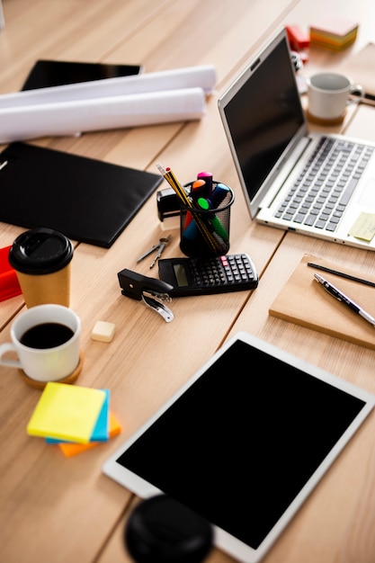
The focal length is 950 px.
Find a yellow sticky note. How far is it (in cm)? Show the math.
Location: (66, 412)
Endpoints: (28, 424), (103, 401)
Apparent size = √((103 − 28)² + (424 − 401)²) = 78 px
Real size ≈ 9.2 cm
Depth = focal length × real size ÷ apparent size = 950 × 9.2 ÷ 78 = 112.1 cm
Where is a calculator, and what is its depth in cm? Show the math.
Location: (209, 274)
Endpoints: (159, 276), (256, 273)
Apparent size = √((256 − 159)² + (276 − 273)²) = 97 px
Real size ≈ 13.3 cm
Depth = focal length × real size ÷ apparent size = 950 × 13.3 ÷ 97 = 130.3 cm
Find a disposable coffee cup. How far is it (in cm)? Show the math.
Location: (42, 266)
Endpoints: (35, 228), (49, 302)
Apparent size = √((49 − 35)² + (302 − 228)²) = 75 px
Real size ≈ 9.4 cm
Depth = focal length × real size ÷ apparent size = 950 × 9.4 ÷ 75 = 119.1 cm
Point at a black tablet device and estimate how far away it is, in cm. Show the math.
Location: (74, 73)
Endpoints: (27, 76), (141, 67)
Apparent size = √((141 − 27)² + (76 − 67)²) = 114 px
Real size ≈ 21.2 cm
Depth = focal length × real size ÷ apparent size = 950 × 21.2 ÷ 114 = 176.7 cm
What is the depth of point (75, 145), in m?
1.60
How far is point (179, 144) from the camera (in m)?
1.59
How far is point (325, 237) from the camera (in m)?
1.38
